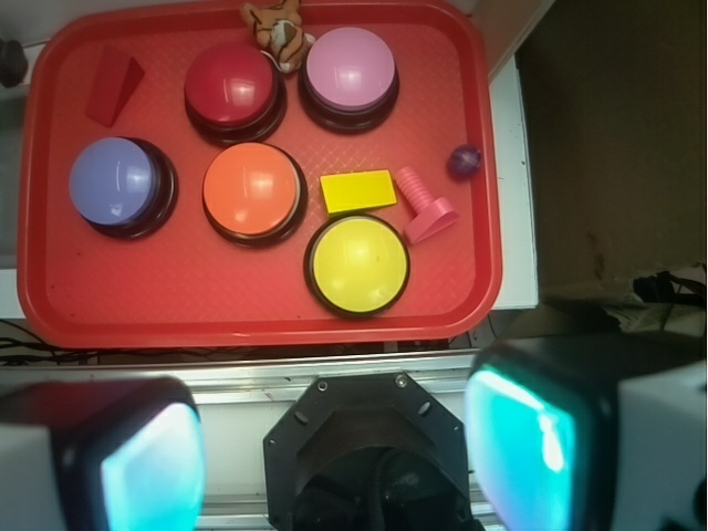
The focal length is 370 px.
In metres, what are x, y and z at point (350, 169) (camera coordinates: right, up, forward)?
(0.012, 0.088, 0.319)

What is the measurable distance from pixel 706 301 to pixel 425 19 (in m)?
0.357

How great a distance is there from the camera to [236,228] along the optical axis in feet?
0.939

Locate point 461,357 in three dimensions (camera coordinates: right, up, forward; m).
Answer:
(0.105, -0.073, 0.302)

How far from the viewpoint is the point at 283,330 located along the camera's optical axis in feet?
0.987

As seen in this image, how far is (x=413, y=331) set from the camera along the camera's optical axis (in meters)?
0.300

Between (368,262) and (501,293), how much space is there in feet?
0.417

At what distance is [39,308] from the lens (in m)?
0.297

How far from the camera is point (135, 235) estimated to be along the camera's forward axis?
306mm

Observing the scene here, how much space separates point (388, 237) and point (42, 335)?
0.996ft

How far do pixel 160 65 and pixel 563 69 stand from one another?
0.372 meters

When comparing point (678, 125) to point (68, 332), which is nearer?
point (678, 125)

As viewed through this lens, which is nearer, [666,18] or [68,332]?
[666,18]

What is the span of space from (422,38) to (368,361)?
298mm

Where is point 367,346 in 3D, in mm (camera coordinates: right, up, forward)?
(27, -64, 309)

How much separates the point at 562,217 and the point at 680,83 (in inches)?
5.80

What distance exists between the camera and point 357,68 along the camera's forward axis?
0.289 m

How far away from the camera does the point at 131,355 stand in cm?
30.8

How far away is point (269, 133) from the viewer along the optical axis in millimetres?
317

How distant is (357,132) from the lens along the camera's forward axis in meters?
0.317

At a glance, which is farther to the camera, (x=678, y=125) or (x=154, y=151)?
(x=154, y=151)
